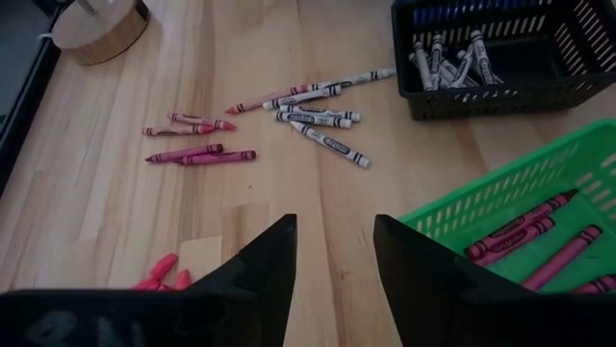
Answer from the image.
Between the pink crayon @ [591, 232] and the maroon crayon @ [477, 249], which has the smaller pixel column number, counting from the image's left edge: the pink crayon @ [591, 232] or the maroon crayon @ [477, 249]? Return JSON. Answer: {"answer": "the maroon crayon"}
In the camera's view, which way would the maroon crayon @ [477, 249] need to slide to line up with the pink crayon @ [591, 232]: left or right? Return JSON. Answer: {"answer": "right"}
In a left-to-right mirrored copy of this picture, which half holds the part of the green tray @ [572, 164]: right or left? Return JSON. Answer: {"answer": "left"}
